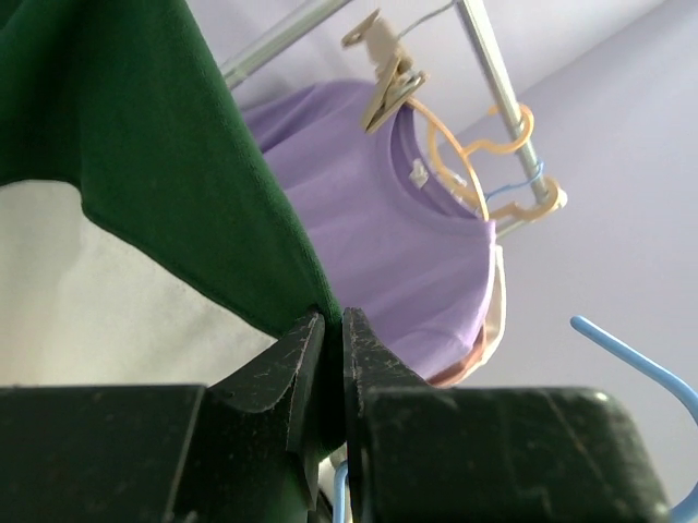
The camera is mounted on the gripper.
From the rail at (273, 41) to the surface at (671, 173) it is 68 cm.
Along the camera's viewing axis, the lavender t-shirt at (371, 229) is 54 cm out.
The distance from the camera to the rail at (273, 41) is 36 cm.
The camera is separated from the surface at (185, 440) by 3 cm.
